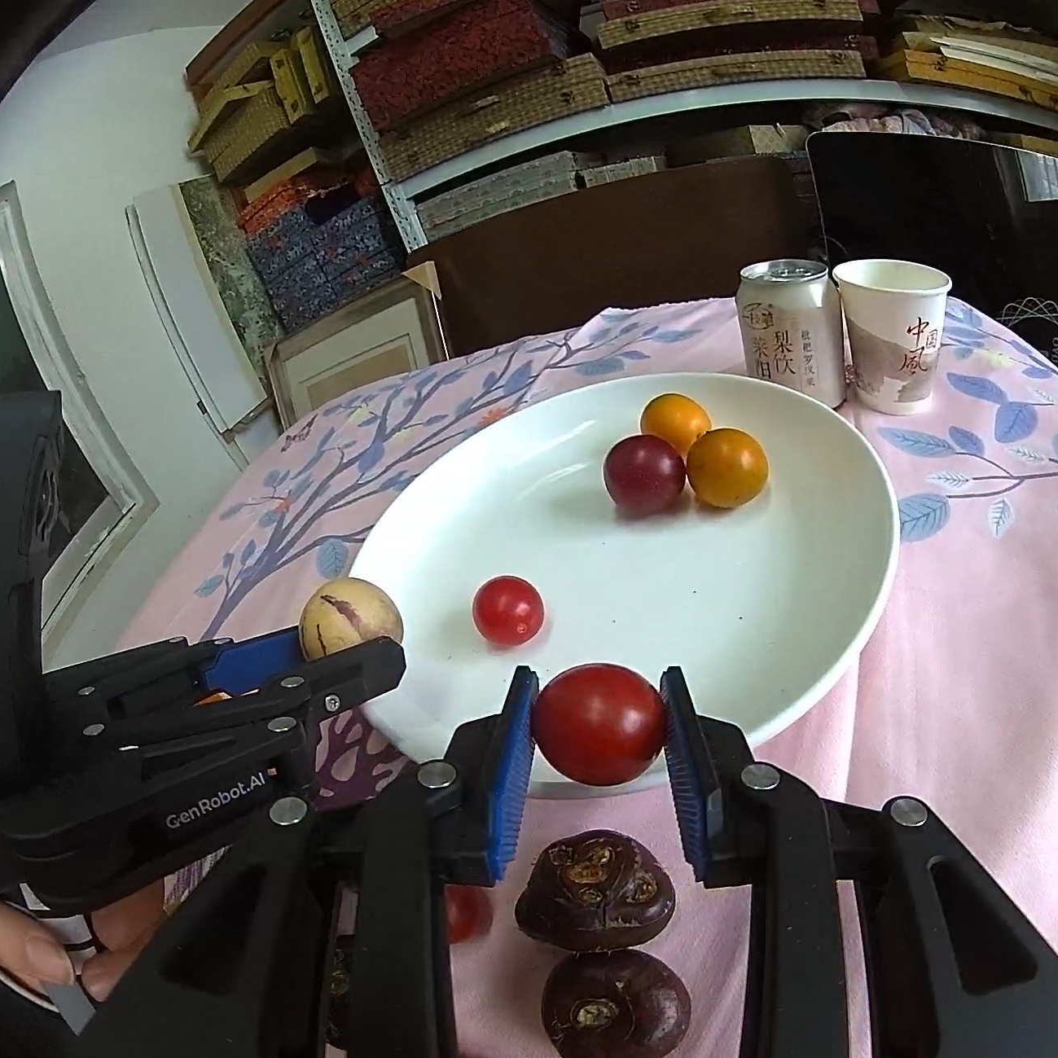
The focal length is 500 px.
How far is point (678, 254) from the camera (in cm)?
88.3
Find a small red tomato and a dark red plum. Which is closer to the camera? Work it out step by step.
Small red tomato: at (508, 609), depth ≈ 19.5 cm
Dark red plum: at (644, 475), depth ≈ 22.5 cm
Comparison: 19.5 < 22.5
Closer to the camera: small red tomato
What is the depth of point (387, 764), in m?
0.19
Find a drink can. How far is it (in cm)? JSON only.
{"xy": [793, 331], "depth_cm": 24.3}
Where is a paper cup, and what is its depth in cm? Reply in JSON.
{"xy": [895, 335], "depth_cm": 21.9}
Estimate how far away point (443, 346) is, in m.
1.04
